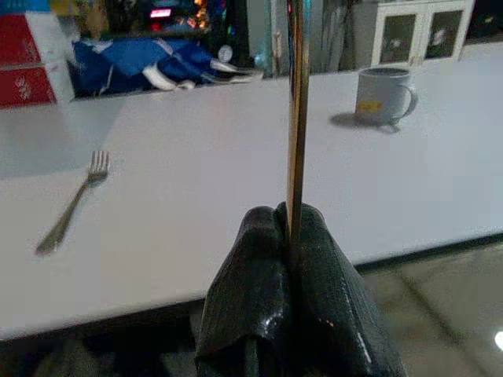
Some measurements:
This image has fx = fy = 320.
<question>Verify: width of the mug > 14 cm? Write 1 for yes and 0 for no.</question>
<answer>0</answer>
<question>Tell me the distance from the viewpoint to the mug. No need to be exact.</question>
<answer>roughly 50 cm</answer>
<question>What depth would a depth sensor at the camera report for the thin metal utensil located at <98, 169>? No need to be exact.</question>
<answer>roughly 41 cm</answer>
